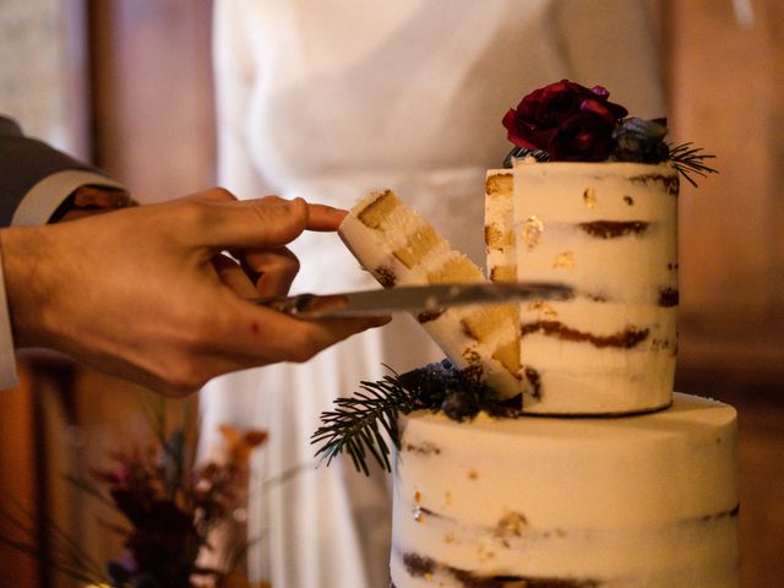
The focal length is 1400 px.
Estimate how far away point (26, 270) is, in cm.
90.1
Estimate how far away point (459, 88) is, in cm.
139.5
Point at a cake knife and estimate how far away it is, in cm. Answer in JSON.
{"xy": [412, 299], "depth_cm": 81.0}
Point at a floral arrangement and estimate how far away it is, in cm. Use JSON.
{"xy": [593, 131], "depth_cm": 86.9}
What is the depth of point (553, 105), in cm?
88.2
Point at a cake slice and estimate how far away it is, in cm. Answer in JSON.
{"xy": [436, 263], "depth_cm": 90.0}
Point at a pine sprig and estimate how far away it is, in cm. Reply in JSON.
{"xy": [397, 398], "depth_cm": 93.5}
